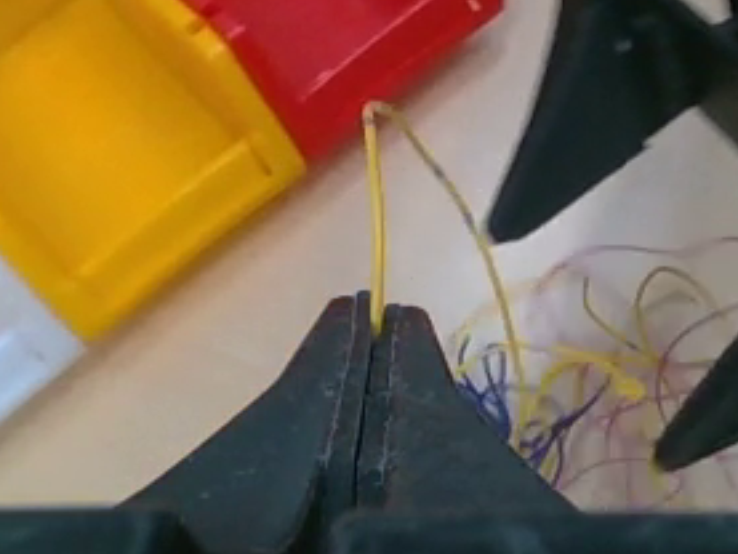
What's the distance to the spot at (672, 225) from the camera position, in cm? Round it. About 46 cm.
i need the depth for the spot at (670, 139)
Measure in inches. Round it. About 19 in.
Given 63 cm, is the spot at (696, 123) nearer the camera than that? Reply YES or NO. YES.
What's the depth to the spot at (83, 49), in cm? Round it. About 52 cm.
